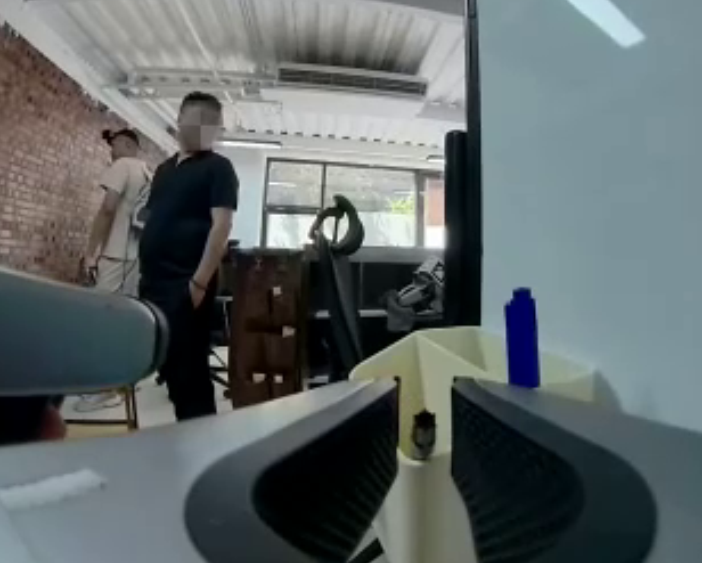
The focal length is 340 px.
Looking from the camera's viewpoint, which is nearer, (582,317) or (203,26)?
(582,317)

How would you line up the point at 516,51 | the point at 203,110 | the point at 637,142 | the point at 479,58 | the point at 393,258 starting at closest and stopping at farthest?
the point at 637,142
the point at 516,51
the point at 479,58
the point at 203,110
the point at 393,258

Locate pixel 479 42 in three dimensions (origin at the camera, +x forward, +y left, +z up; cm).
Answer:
(24.0, -10.7, 21.0)

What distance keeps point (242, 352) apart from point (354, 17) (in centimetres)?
253.4

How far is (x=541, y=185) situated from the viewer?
184mm

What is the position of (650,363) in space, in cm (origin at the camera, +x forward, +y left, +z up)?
(11.7, -12.7, -4.3)

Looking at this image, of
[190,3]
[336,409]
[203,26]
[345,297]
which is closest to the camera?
[336,409]

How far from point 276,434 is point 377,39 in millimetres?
3259

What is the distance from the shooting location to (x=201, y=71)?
311.1 centimetres

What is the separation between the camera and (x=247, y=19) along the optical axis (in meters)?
2.36

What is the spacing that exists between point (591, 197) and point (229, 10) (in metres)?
3.19

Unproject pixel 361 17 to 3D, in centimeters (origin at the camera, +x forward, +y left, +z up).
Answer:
(225.3, 0.6, 207.9)

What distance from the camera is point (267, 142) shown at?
4.22 metres

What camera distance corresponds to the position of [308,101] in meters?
3.12

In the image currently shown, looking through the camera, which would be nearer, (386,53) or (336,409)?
(336,409)

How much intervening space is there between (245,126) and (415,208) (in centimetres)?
248.0

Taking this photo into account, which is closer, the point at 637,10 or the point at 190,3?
the point at 637,10

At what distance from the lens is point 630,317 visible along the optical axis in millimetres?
127

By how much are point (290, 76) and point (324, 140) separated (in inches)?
54.72

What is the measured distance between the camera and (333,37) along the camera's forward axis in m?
2.56

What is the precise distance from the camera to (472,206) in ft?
0.85

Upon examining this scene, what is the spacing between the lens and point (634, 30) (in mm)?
100

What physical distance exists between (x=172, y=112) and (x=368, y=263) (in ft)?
12.56
